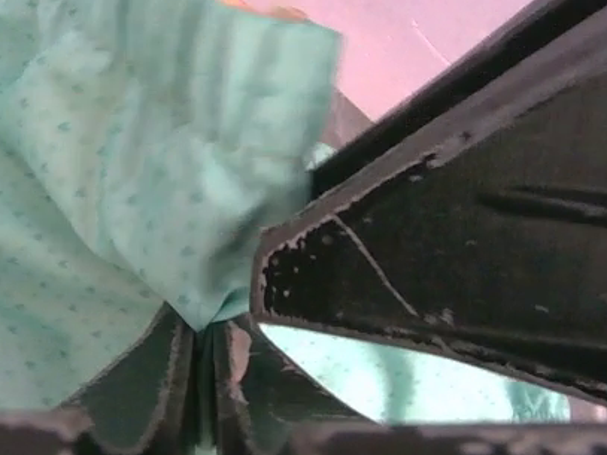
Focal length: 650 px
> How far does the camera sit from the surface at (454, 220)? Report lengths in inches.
3.4 inches
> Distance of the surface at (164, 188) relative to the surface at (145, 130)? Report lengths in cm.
1.7 centimetres
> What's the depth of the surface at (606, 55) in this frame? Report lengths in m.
0.075 metres
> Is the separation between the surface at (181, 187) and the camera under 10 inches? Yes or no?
Yes
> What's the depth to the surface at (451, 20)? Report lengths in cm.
38.2 centimetres
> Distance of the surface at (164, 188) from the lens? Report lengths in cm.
12.6 centimetres
